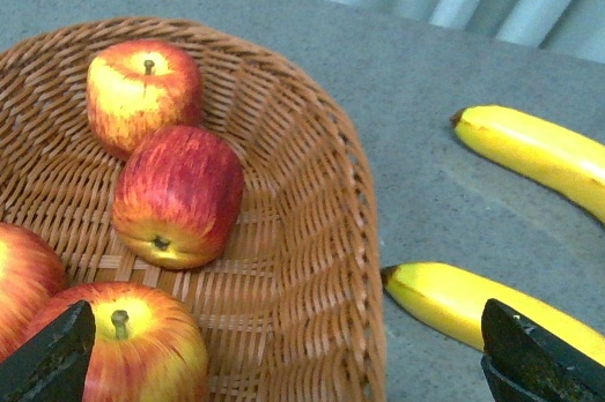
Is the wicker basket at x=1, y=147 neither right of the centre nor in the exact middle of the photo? yes
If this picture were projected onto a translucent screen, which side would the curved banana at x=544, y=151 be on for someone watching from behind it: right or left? left
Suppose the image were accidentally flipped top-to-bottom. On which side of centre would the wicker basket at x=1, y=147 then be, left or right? left
